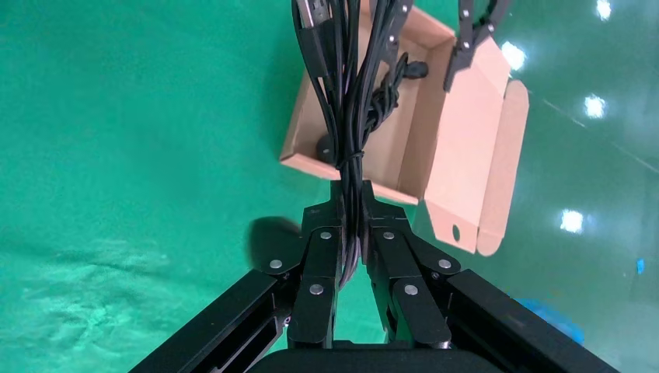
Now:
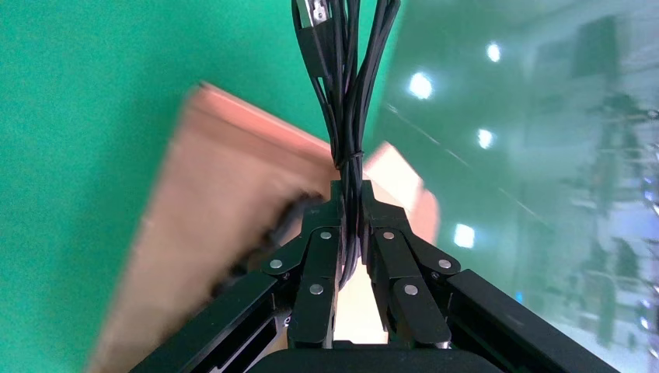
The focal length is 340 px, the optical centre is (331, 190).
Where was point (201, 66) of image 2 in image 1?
out of view
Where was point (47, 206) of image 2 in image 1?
[252, 64]
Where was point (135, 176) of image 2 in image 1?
[296, 51]
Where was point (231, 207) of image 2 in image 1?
hidden
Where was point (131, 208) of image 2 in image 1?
[295, 71]
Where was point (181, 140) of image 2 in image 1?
hidden
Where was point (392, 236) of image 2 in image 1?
on the gripper
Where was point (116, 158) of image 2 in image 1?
[286, 39]
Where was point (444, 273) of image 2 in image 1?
on the gripper
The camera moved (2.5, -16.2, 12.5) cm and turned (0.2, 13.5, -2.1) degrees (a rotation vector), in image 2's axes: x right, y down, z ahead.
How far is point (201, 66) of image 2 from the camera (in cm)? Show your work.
Match in image 1: out of view, so can't triangulate
Depth by eye ≈ 30.3 cm
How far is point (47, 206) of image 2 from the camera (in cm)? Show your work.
Match in image 1: (252, 64)
Lens distortion: small
Without the rotation = (252, 64) rotated by (-0.2, -13.5, 2.1) degrees = (166, 50)
Parallax in y = 50 − 206 = -156 px
Pixels from centre = 50 − 190 = -140 px
Depth = (focal length × move down − pixels from centre × move ahead) ÷ parallax = (340 × (-16.2) − (-140) × 12.5) ÷ (-156) = (-5508 − (-1750)) ÷ (-156) = -3758 ÷ (-156) = 24.1 cm
